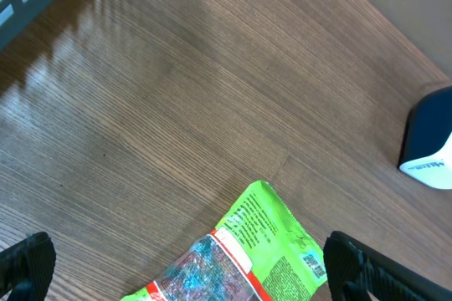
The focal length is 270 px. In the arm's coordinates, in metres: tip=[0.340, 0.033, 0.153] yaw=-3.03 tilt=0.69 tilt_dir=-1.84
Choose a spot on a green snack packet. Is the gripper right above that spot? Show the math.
Green snack packet: at (255, 262)
Going straight down, the gripper lands at: (136, 217)
Offset right in the picture ≈ 0.112 m
Offset up in the picture ≈ -0.042 m
Picture right, in the arm's axes = (cos(yaw), sin(yaw)) = (cos(-3.03), sin(-3.03)) = (-0.994, -0.111)
Picture up, in the arm's axes = (-sin(yaw), cos(yaw)) = (0.111, -0.994)
Move = offset right · picture right + offset up · picture up = 0.112 · (-0.994, -0.111) + (-0.042) · (0.111, -0.994) = (-0.116, 0.029) m
Target = tip + move = (0.340, 0.033) + (-0.116, 0.029) = (0.224, 0.062) m
Distance to move = √((-0.116)² + 0.029²) = 0.120 m
Lined up (within 0.02 m)? 0.120 ≥ 0.02, so no
